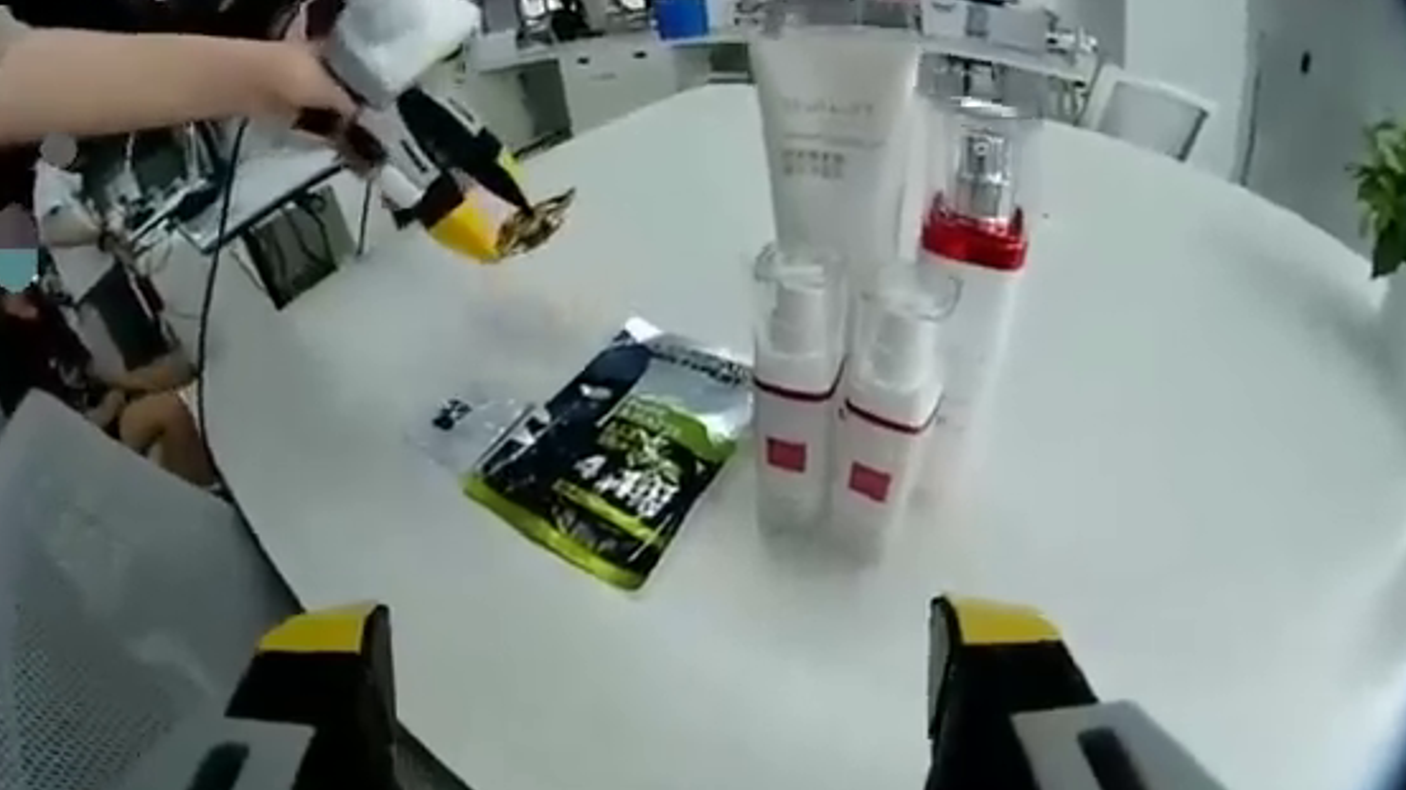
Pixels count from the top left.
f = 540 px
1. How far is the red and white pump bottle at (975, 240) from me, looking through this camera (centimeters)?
14.8 cm.
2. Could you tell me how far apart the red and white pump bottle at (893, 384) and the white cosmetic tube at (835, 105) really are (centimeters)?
9.5 cm.
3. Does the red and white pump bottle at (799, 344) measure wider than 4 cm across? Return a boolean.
False
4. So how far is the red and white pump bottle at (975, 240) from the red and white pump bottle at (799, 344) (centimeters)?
6.9 cm.
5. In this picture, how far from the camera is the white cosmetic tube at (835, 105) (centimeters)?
15.8 cm.
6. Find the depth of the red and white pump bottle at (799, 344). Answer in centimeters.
16.4 cm.
